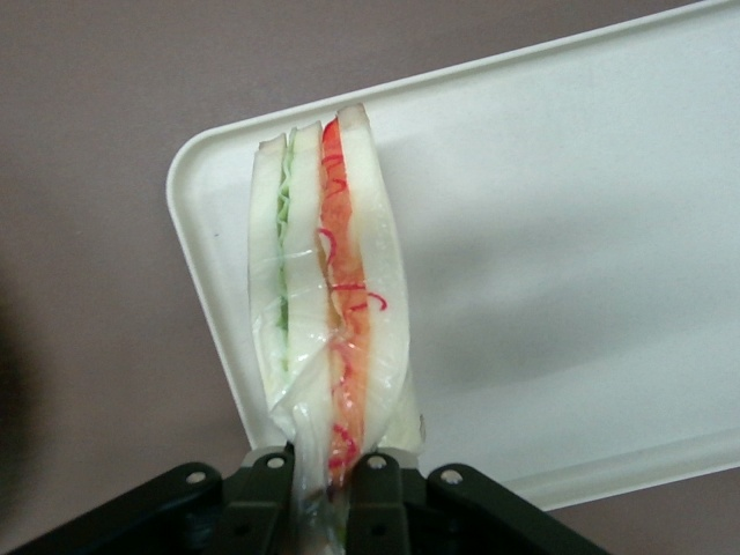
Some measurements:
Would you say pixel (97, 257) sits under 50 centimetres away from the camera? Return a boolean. true
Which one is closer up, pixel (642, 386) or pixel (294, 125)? pixel (294, 125)
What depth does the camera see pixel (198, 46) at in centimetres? 22.9 centimetres
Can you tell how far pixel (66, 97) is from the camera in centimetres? 23.3 centimetres
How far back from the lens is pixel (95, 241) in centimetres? 25.0 centimetres
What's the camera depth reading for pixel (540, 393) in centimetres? 27.3 centimetres
